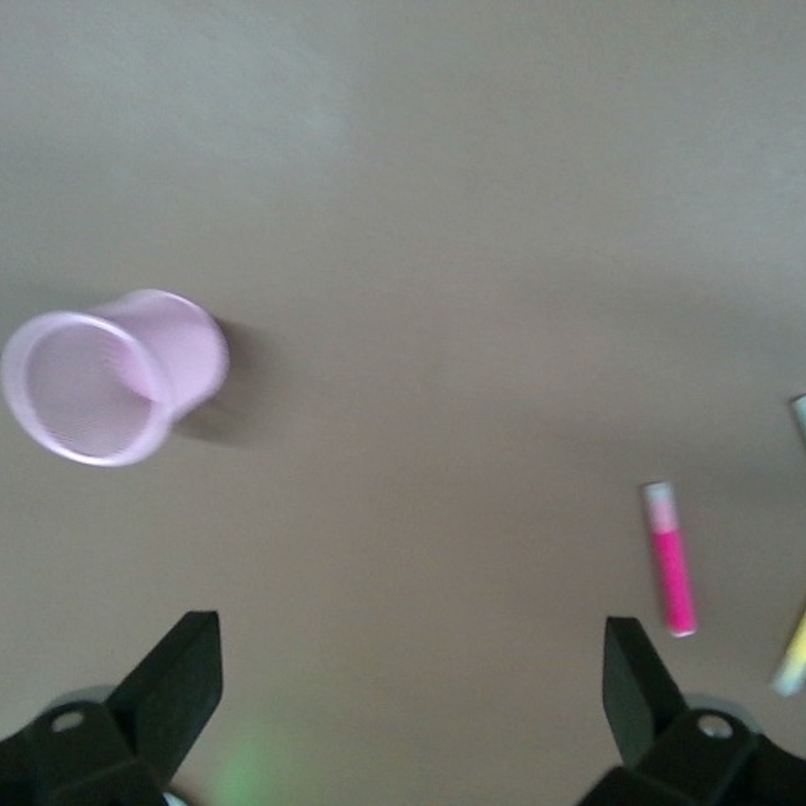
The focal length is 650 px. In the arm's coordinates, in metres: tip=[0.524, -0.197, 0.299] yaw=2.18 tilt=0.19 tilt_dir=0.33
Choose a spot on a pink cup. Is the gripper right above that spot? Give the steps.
Pink cup: pixel (111, 371)
Going straight down, the gripper lands at: (459, 384)
Gap right in the picture ≈ -0.241 m
Gap up in the picture ≈ 0.015 m
Picture right, in the arm's axes = (cos(yaw), sin(yaw)) = (cos(2.18), sin(2.18)) = (-0.572, 0.820)
Picture up, in the arm's axes = (-sin(yaw), cos(yaw)) = (-0.820, -0.572)
Move = gap right × picture right + gap up × picture up = -0.241 × (-0.572, 0.820) + 0.015 × (-0.820, -0.572) = (0.126, -0.206) m
Goal = tip + move = (0.524, -0.197) + (0.126, -0.206) = (0.650, -0.403) m
Distance to move = √(0.126² + (-0.206)²) = 0.241 m
Lined up (within 0.02 m)? 0.241 ≥ 0.02, so no
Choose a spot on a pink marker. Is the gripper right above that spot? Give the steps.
Pink marker: pixel (670, 560)
Going straight down, the gripper lands at: (459, 384)
Gap right in the picture ≈ 0.156 m
Gap up in the picture ≈ -0.137 m
Picture right, in the arm's axes = (cos(yaw), sin(yaw)) = (cos(2.18), sin(2.18)) = (-0.572, 0.820)
Picture up, in the arm's axes = (-sin(yaw), cos(yaw)) = (-0.820, -0.572)
Move = gap right × picture right + gap up × picture up = 0.156 × (-0.572, 0.820) + (-0.137) × (-0.820, -0.572) = (0.023, 0.206) m
Goal = tip + move = (0.524, -0.197) + (0.023, 0.206) = (0.547, 0.009) m
Distance to move = √(0.023² + 0.206²) = 0.207 m
Lined up (within 0.02 m)? 0.207 ≥ 0.02, so no
